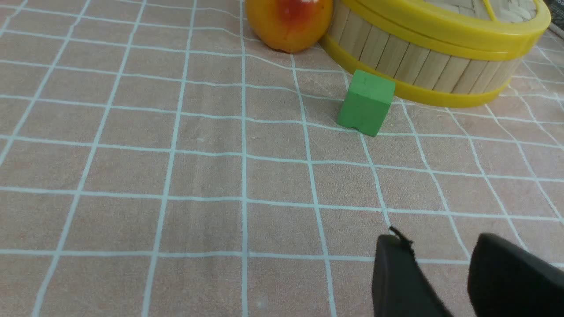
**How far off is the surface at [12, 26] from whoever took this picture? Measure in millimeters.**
328 millimeters.

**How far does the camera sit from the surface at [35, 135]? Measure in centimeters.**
The depth is 25.8 centimeters.

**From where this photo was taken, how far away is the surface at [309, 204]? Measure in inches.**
10.5 inches.

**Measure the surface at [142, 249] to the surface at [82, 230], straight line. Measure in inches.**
That's roughly 1.4 inches.

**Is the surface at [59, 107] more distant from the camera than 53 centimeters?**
No.

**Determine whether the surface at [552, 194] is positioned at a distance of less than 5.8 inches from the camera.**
No.

